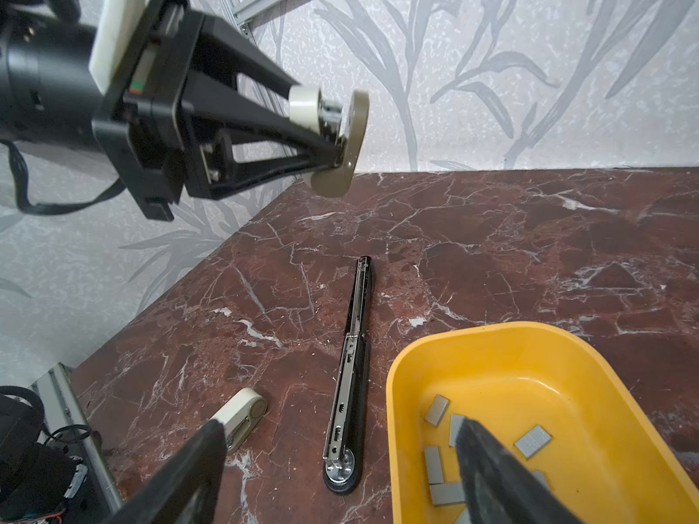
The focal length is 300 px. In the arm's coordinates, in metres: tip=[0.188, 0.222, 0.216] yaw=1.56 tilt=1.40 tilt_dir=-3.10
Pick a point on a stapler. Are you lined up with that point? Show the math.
Stapler: pixel (351, 363)
Where the gripper would land, going straight down: below the image
Gap right in the image ≈ -0.045 m
Gap up in the image ≈ 0.159 m
Image right, in the arm's axes = (cos(yaw), sin(yaw)) = (cos(1.56), sin(1.56)) = (0.011, 1.000)
Image up, in the arm's axes = (-sin(yaw), cos(yaw)) = (-1.000, 0.011)
Move = gap right × image right + gap up × image up = -0.045 × (0.011, 1.000) + 0.159 × (-1.000, 0.011) = (-0.159, -0.043) m
Goal = tip + move = (0.188, 0.222) + (-0.159, -0.043) = (0.029, 0.179) m
Distance to move = √((-0.159)² + (-0.043)²) = 0.165 m
Lined up (within 0.02 m)? 0.165 ≥ 0.02, so no
